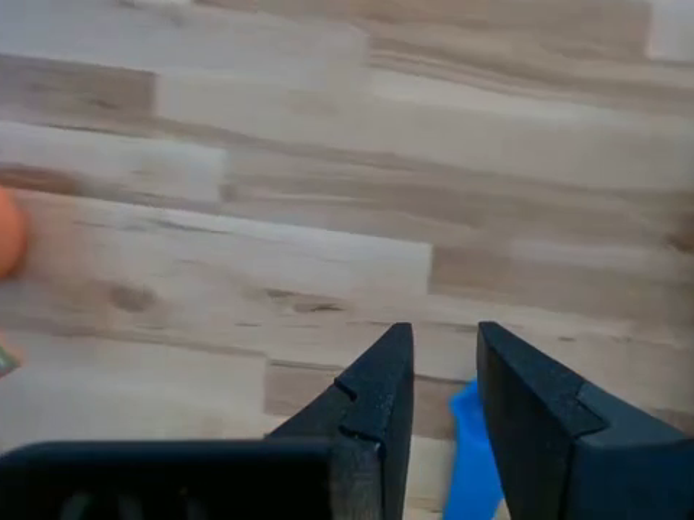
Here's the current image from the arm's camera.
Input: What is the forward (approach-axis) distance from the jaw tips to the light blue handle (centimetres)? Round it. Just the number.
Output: 14
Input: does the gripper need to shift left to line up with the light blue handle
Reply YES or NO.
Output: NO
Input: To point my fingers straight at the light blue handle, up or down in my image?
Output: down
